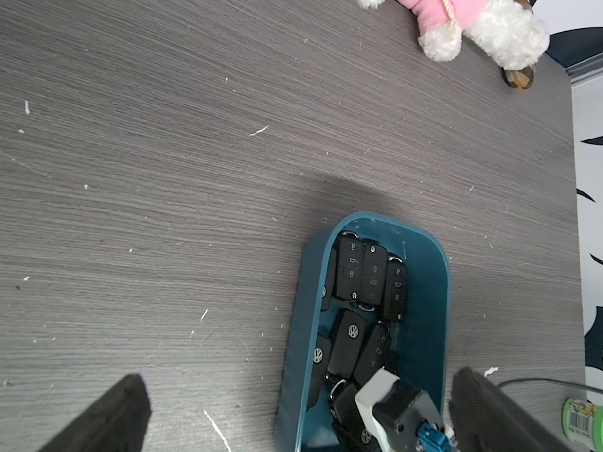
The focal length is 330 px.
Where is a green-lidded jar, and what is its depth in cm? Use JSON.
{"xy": [591, 423], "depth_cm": 50.7}
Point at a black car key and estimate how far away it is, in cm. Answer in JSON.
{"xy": [351, 323], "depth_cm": 33.5}
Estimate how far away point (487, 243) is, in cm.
49.8
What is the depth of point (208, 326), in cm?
29.1
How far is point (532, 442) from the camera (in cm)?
6.8
